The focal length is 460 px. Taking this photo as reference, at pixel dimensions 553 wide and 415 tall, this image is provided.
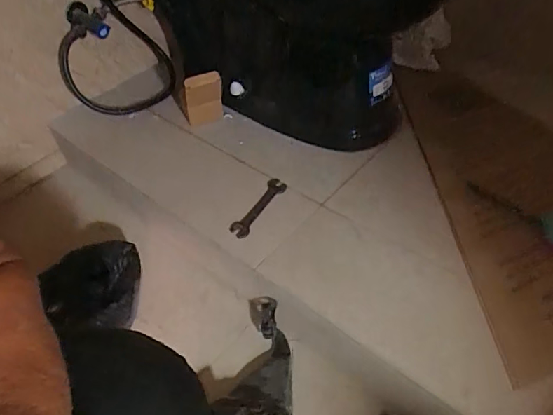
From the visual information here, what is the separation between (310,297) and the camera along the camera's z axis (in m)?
0.65

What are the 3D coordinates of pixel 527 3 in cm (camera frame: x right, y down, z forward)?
(41.3, -33.6, 78.2)

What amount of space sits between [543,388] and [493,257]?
0.624 feet

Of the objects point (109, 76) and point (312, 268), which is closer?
point (312, 268)

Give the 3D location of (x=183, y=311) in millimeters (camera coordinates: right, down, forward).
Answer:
(-158, 178, 786)

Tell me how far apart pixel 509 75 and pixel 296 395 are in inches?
26.52

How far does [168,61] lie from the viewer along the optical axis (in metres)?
1.10

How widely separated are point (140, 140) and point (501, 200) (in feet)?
2.20

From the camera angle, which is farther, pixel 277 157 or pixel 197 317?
pixel 277 157

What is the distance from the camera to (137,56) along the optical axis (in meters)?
1.06

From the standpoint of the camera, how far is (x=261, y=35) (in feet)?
2.95

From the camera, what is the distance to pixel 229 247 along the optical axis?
72.4 cm

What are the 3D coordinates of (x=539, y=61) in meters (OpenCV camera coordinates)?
(0.484, -0.269, 0.875)

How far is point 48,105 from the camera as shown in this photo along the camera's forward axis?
94.4 centimetres

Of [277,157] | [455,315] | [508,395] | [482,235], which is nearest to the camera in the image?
[508,395]

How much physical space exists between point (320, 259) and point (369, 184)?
0.556ft

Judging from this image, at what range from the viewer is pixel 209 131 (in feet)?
3.10

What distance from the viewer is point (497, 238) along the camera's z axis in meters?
0.70

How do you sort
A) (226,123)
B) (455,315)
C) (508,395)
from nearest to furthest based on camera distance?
(508,395), (455,315), (226,123)

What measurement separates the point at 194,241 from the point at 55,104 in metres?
0.46

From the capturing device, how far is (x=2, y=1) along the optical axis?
0.81 meters

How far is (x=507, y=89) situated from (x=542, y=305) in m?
0.42

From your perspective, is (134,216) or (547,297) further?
(134,216)
